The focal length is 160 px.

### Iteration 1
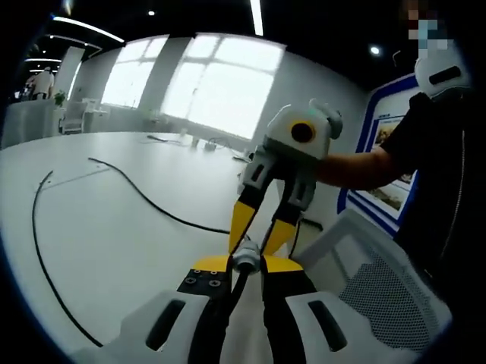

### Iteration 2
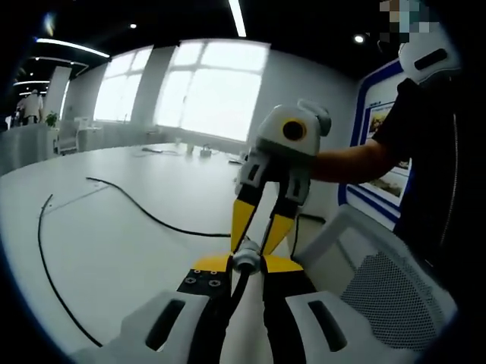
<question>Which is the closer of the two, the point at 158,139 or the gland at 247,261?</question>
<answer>gland at 247,261</answer>
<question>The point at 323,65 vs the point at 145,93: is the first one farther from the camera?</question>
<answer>no</answer>
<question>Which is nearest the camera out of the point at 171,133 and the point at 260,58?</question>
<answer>point at 260,58</answer>
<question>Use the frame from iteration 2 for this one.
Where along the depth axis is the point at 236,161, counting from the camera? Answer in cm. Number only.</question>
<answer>143</answer>
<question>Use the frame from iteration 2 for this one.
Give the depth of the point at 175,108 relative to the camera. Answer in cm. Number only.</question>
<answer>245</answer>
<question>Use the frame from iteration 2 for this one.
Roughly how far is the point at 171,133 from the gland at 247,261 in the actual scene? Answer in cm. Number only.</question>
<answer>292</answer>
